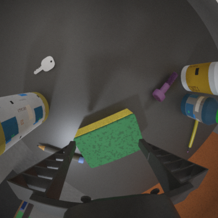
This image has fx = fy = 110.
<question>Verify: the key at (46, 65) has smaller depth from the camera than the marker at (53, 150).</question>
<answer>yes</answer>
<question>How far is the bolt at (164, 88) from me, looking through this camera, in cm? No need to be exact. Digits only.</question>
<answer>17</answer>
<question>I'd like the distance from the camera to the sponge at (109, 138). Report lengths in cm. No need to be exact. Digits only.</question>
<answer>15</answer>
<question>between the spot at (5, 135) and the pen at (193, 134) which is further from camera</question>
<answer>pen at (193, 134)</answer>
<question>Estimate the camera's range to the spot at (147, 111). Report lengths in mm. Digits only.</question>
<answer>194</answer>
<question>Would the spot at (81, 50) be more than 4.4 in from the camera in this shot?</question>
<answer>yes</answer>
